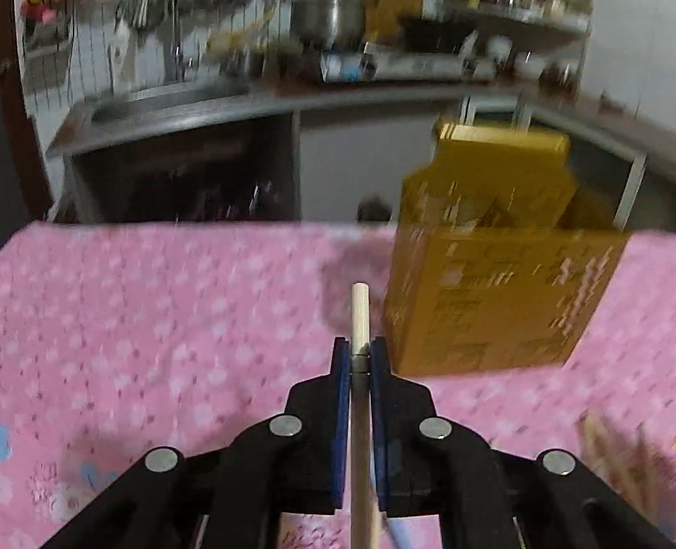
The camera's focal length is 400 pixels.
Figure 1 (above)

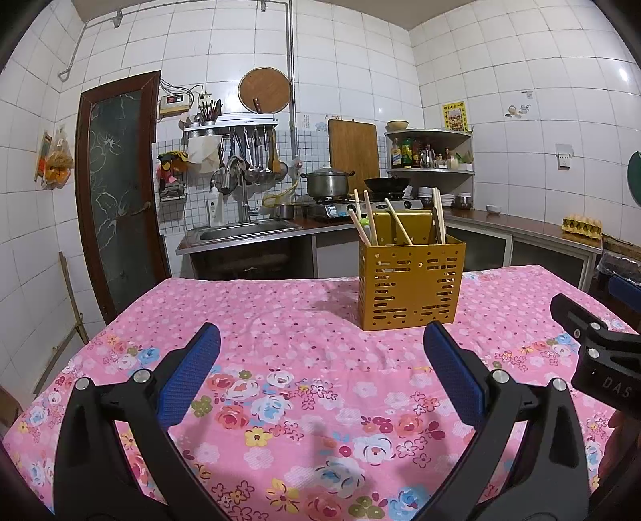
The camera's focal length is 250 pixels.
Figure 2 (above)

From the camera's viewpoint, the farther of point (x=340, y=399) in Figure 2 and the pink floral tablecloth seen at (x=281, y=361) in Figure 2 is the pink floral tablecloth seen at (x=281, y=361) in Figure 2.
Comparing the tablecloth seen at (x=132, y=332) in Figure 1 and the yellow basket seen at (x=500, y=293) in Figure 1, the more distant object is the tablecloth.
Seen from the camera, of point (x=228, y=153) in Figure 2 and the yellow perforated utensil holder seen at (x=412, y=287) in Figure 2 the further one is point (x=228, y=153) in Figure 2.
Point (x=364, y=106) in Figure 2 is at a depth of 1718 mm.
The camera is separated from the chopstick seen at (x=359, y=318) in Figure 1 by 132 mm.
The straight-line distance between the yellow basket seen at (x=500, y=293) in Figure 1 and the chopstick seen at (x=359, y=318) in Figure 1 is 141 mm.
